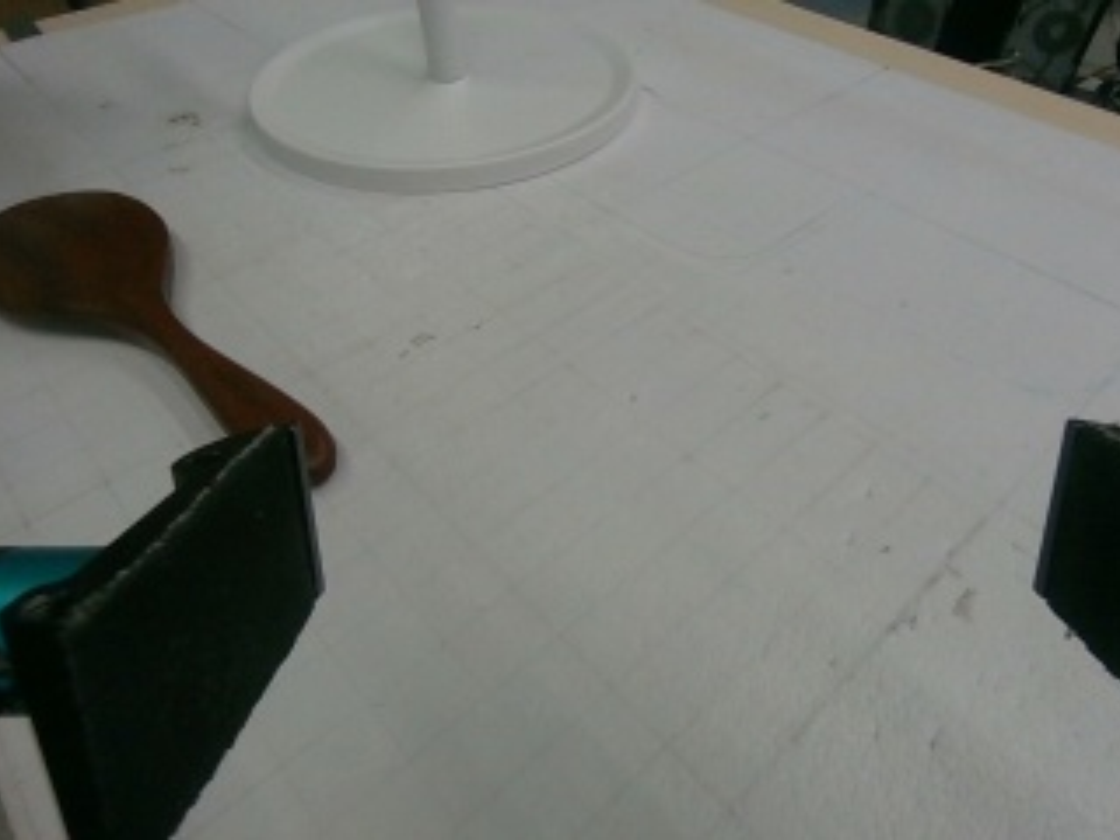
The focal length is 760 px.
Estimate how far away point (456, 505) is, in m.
0.230
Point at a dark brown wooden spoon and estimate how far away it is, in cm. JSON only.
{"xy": [61, 260], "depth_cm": 29.4}
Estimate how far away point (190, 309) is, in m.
0.295
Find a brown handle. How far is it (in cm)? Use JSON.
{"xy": [246, 400], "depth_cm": 24.3}
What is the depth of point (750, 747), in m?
0.181
